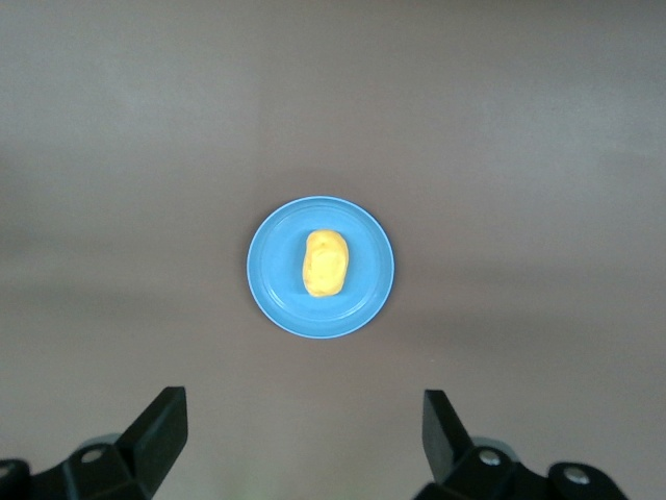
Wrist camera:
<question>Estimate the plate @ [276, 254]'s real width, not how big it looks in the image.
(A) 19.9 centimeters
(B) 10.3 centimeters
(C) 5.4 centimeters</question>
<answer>A</answer>
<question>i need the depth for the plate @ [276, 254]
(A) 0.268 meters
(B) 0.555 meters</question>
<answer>B</answer>
